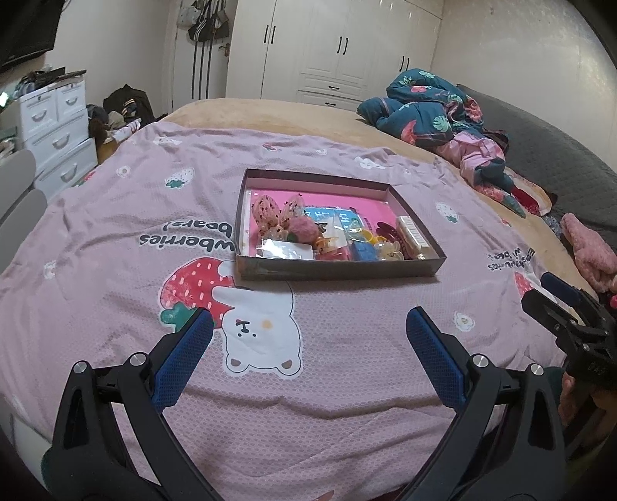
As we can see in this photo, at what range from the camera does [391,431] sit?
0.158 m

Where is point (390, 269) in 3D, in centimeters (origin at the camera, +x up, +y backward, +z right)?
(-3.1, -30.1, 11.0)

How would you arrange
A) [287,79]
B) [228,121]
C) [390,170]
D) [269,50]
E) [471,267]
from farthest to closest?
[287,79]
[269,50]
[228,121]
[390,170]
[471,267]

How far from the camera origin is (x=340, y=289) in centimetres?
28.7

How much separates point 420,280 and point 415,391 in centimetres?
17.5

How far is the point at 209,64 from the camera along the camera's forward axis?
7.187ft

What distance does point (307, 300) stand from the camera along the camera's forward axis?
10.43 inches

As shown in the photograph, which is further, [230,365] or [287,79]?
[287,79]

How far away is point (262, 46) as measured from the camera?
1796 mm

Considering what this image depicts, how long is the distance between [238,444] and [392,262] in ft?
0.863

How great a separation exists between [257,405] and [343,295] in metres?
0.162

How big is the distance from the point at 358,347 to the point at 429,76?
5.299 feet

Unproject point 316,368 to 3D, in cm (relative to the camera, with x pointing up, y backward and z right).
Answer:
(-11.5, -20.2, 0.8)

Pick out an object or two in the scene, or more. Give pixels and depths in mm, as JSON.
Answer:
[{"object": "white comb clip", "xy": [414, 232], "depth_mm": 352}, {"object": "pink fluffy clip", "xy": [304, 228], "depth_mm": 297}, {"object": "shallow brown box", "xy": [339, 269], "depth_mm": 281}, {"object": "pink strawberry-print sheet", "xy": [115, 231], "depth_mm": 267}, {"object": "sequined bow", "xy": [270, 212], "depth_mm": 315}]

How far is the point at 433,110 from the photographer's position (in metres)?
1.003

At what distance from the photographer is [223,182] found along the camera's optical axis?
0.406 meters

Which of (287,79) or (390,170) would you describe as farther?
(287,79)

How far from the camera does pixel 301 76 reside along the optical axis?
2101mm
